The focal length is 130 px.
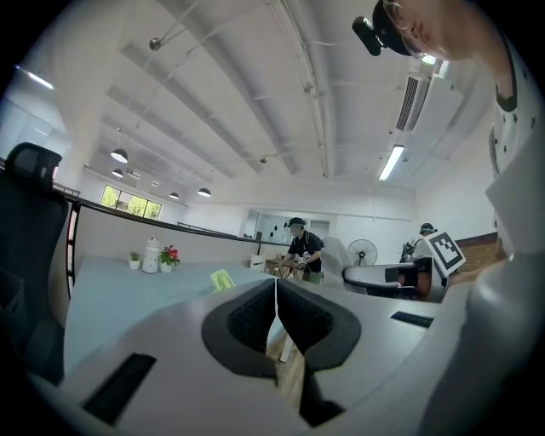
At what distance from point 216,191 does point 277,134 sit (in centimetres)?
413.5

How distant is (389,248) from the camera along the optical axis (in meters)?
2.81

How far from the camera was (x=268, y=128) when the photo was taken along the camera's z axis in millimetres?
2772

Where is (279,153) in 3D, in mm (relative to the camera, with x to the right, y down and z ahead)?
(168, -1736, 3352)

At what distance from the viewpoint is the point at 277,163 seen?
428.0cm

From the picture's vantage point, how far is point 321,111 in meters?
1.84

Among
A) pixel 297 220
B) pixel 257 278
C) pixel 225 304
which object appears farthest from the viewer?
pixel 297 220

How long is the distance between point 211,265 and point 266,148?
3679 millimetres

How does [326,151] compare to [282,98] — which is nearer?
[282,98]

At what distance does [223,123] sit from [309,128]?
226.7cm

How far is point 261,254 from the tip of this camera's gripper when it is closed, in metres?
1.82

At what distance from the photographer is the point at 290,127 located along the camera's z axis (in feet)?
8.91

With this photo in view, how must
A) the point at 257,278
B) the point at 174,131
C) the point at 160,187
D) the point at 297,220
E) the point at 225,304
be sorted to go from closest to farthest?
1. the point at 225,304
2. the point at 257,278
3. the point at 297,220
4. the point at 174,131
5. the point at 160,187

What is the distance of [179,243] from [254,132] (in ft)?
11.08

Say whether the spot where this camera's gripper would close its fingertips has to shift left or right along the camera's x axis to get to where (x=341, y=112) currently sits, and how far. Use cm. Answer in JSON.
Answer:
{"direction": "right", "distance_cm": 130.7}

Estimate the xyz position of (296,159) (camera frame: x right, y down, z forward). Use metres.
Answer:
(0.747, -1.834, 3.928)

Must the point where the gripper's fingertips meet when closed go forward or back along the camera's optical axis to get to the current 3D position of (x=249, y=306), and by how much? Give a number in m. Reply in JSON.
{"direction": "back", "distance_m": 0.039}

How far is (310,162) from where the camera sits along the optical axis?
383.3 cm

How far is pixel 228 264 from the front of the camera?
1152mm

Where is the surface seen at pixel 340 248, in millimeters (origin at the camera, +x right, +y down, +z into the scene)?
(104, 50, 184)

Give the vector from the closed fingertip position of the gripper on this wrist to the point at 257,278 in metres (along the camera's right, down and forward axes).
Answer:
(-0.129, 0.415, 0.797)

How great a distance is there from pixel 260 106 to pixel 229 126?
115.9cm

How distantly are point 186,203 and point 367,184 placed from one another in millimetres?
7695

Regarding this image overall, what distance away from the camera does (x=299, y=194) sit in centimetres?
439.1

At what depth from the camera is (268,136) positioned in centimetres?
289.1

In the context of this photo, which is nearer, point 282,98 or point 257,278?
point 257,278

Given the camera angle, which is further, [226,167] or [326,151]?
[226,167]
